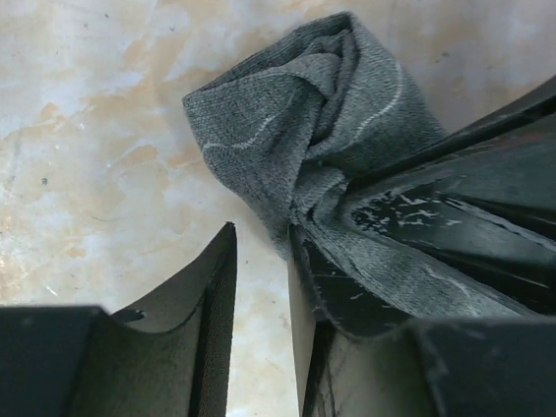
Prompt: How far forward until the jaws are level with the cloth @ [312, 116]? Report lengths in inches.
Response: ~1.2 in.

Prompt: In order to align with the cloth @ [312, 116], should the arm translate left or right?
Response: Right.

